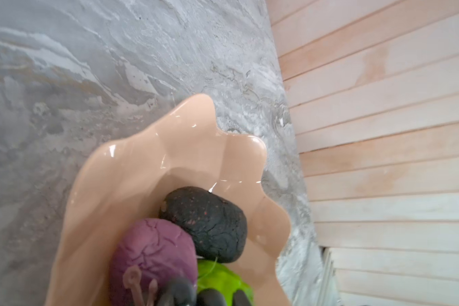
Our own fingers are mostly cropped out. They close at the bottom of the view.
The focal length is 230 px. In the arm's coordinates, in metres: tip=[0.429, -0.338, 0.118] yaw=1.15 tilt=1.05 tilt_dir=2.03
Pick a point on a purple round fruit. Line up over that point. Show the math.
Purple round fruit: at (155, 246)
Spot straight below the gripper: (181, 301)
Offset right in the image ≈ 0.013 m, ignoring height (the point only appears left of the landing spot because of the viewpoint)
Offset up in the image ≈ 0.021 m
Image right, in the arm's axes = (cos(yaw), sin(yaw)) = (cos(1.15), sin(1.15)) = (0.408, 0.913)
Image up, in the arm's axes = (-sin(yaw), cos(yaw)) = (-0.913, 0.408)
Move = offset right × image right + offset up × image up = 0.013 × (0.408, 0.913) + 0.021 × (-0.913, 0.408) = (-0.014, 0.020) m
Target = tip + move = (0.429, -0.338) + (-0.014, 0.020) = (0.415, -0.318) m
Distance to move = √((-0.014)² + 0.020²) = 0.024 m
Lined up before the move (within 0.02 m)? 0.024 ≥ 0.02, so no
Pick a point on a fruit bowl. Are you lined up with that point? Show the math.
Fruit bowl: at (183, 151)
Spot straight below the gripper: (181, 301)
Offset right in the image ≈ 0.051 m
Offset up in the image ≈ 0.092 m
Image right, in the arm's axes = (cos(yaw), sin(yaw)) = (cos(1.15), sin(1.15)) = (0.408, 0.913)
Image up, in the arm's axes = (-sin(yaw), cos(yaw)) = (-0.913, 0.408)
Move = offset right × image right + offset up × image up = 0.051 × (0.408, 0.913) + 0.092 × (-0.913, 0.408) = (-0.063, 0.084) m
Target = tip + move = (0.429, -0.338) + (-0.063, 0.084) = (0.366, -0.254) m
Distance to move = √((-0.063)² + 0.084²) = 0.105 m
Lined up (within 0.02 m)? 0.105 ≥ 0.02, so no
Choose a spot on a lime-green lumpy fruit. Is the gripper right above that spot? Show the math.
Lime-green lumpy fruit: at (217, 278)
Spot straight below the gripper: (181, 301)
Offset right in the image ≈ 0.066 m
Offset up in the image ≈ -0.001 m
Image right, in the arm's axes = (cos(yaw), sin(yaw)) = (cos(1.15), sin(1.15)) = (0.408, 0.913)
Image up, in the arm's axes = (-sin(yaw), cos(yaw)) = (-0.913, 0.408)
Move = offset right × image right + offset up × image up = 0.066 × (0.408, 0.913) + (-0.001) × (-0.913, 0.408) = (0.028, 0.060) m
Target = tip + move = (0.429, -0.338) + (0.028, 0.060) = (0.457, -0.278) m
Distance to move = √(0.028² + 0.060²) = 0.066 m
Lined up (within 0.02 m)? 0.066 ≥ 0.02, so no
